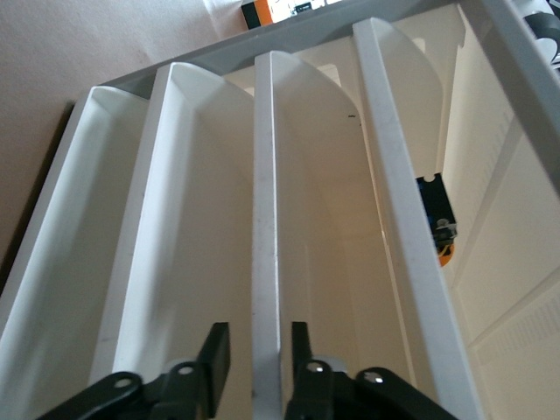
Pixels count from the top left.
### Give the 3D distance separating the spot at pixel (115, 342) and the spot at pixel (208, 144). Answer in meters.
Around 0.160 m

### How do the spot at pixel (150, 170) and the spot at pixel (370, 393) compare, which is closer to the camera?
The spot at pixel (370, 393)

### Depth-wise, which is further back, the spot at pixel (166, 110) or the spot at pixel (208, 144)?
The spot at pixel (208, 144)

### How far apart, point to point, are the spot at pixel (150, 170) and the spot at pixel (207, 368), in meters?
Around 0.110 m

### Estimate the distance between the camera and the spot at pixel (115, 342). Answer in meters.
Around 0.140 m

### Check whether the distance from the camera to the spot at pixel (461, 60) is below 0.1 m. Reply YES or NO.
NO

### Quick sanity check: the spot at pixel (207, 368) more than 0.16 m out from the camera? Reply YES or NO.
NO

